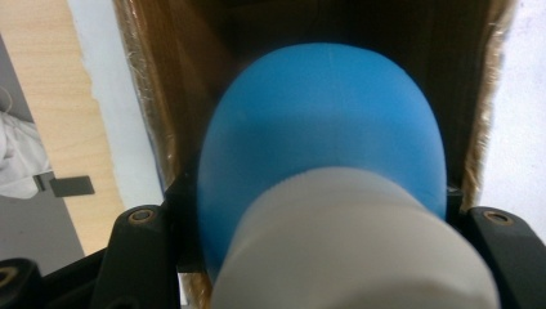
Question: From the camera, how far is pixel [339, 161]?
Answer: 7.6 centimeters

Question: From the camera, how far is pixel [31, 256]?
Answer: 114.3 centimeters

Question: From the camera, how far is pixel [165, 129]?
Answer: 8.7 centimeters

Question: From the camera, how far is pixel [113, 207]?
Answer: 30.7 centimeters

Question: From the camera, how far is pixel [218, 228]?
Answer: 8.5 centimeters

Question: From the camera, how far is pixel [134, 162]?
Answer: 27.4 centimeters

